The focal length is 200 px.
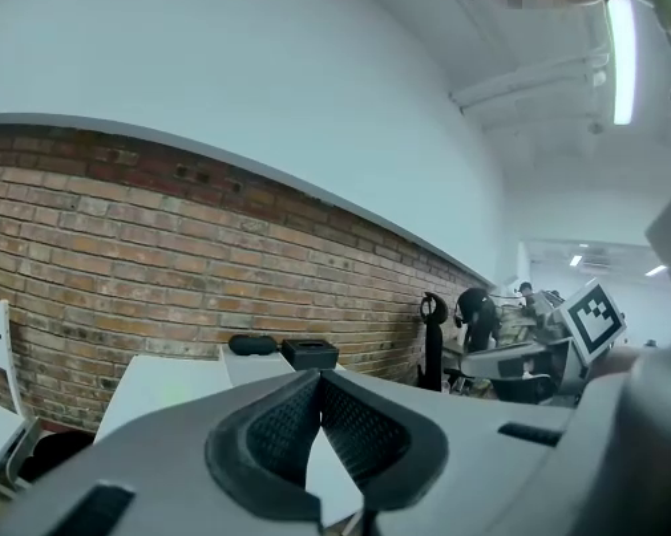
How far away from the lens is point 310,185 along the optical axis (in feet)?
2.10

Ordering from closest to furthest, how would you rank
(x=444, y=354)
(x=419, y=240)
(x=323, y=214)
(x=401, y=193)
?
1. (x=323, y=214)
2. (x=401, y=193)
3. (x=419, y=240)
4. (x=444, y=354)

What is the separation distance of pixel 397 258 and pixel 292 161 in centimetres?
79.2

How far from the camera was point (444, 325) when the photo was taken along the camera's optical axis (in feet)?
5.24

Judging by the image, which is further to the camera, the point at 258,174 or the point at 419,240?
the point at 419,240

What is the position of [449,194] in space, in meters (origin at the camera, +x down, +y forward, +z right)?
(-0.488, 1.214, 0.761)

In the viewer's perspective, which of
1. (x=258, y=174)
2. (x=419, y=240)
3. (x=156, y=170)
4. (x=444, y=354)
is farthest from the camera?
(x=444, y=354)

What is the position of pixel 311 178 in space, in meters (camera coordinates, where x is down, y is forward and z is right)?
(-0.296, 0.625, -0.075)

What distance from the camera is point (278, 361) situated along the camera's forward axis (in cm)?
58.1

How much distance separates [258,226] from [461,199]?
1429 millimetres

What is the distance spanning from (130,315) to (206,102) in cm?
68.4

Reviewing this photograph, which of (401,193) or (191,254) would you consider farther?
(401,193)

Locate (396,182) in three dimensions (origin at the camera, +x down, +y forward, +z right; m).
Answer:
(-0.394, 0.876, 0.285)

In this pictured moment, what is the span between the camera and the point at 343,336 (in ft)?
3.09

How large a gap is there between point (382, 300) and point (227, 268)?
79.5cm

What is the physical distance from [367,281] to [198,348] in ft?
2.60

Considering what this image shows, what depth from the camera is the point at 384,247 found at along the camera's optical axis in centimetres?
106.3

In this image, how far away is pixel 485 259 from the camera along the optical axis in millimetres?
1803

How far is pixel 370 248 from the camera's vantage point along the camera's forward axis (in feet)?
3.28

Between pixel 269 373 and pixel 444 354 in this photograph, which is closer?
pixel 269 373

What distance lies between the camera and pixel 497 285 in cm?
224.9

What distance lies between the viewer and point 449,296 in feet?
5.32

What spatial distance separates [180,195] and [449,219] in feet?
4.70
